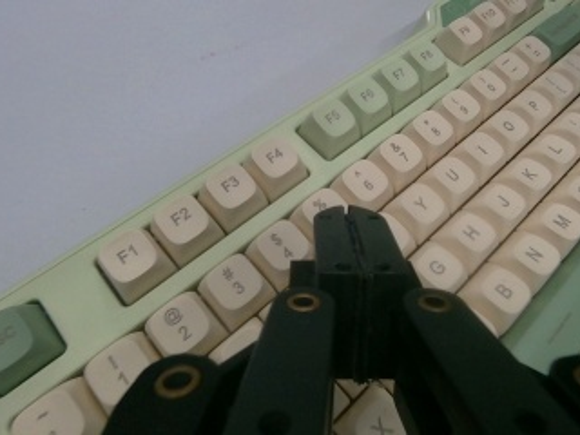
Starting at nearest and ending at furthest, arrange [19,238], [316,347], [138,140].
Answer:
[316,347]
[19,238]
[138,140]

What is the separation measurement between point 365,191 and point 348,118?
32mm

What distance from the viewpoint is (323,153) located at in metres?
0.149

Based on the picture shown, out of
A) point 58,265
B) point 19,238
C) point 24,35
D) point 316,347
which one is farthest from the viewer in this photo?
point 24,35

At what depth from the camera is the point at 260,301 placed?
11.9 centimetres

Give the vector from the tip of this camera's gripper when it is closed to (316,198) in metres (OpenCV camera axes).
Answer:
(-0.005, -0.014, 0.019)

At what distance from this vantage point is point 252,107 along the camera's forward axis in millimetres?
204

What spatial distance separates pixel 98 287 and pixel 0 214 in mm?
84

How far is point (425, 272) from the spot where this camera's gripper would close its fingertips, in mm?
32

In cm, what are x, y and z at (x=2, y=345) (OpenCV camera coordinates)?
(-7.5, 3.4, 10.6)

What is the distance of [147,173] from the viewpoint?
0.182 meters

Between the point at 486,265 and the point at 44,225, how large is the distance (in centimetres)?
17.4

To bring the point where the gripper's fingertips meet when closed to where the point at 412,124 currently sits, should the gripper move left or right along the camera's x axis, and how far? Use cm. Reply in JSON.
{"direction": "right", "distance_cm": 3.3}

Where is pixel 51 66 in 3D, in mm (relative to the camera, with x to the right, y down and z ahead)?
(-132, -84, 221)

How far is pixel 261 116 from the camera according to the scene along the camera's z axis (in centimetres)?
20.0

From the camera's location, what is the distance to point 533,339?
0.114 m

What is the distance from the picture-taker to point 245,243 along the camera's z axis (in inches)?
5.15

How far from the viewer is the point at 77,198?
0.176m

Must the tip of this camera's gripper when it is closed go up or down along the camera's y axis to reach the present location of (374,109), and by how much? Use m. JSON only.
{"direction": "up", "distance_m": 0.050}

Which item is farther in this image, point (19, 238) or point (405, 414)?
point (19, 238)

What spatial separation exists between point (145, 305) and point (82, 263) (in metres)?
0.026

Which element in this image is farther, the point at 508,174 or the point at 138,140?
the point at 138,140

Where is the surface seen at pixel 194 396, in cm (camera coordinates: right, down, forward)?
(-1.3, 2.5, 5.6)

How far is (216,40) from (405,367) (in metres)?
0.219

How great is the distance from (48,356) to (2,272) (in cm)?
6.7

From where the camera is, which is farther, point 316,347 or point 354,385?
point 354,385

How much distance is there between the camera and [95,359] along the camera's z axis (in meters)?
0.106
